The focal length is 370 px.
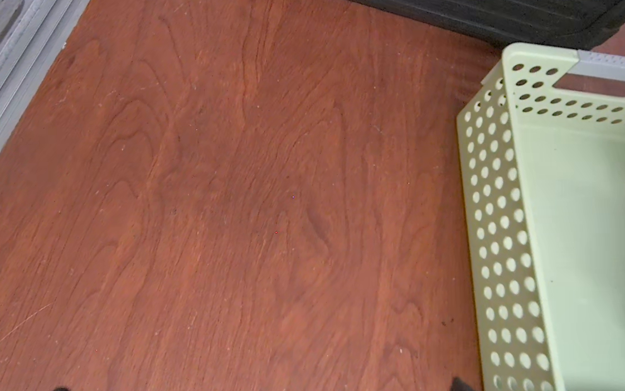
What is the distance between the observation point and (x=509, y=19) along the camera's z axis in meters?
0.390

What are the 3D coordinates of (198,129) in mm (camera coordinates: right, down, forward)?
(-106, -57, 331)

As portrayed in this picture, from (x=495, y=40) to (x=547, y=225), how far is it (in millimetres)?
185

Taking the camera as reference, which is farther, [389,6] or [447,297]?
[389,6]

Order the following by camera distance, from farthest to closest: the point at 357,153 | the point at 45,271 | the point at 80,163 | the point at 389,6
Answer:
1. the point at 389,6
2. the point at 357,153
3. the point at 80,163
4. the point at 45,271

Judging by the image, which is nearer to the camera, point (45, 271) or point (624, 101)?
point (45, 271)

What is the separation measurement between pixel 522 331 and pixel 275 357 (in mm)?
173

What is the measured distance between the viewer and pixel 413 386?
30.7 cm

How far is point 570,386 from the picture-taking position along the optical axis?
0.332 metres

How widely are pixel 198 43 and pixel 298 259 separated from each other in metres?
0.220

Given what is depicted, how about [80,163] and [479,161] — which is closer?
[80,163]

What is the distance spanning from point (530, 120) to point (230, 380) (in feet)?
1.170

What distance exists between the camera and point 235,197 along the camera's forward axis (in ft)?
1.048

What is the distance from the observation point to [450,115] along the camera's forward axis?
39.7 cm

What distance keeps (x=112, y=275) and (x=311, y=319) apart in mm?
161

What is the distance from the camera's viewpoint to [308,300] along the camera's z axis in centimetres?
30.8

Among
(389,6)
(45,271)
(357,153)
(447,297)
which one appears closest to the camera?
(45,271)

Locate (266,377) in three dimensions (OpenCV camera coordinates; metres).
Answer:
(-0.036, 0.127, 0.284)

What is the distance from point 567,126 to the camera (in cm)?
40.3

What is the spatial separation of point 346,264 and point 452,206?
11.5cm

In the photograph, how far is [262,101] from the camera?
35.4cm

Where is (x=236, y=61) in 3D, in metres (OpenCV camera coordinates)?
(-0.077, -0.124, 0.361)

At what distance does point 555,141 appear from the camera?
40.5cm
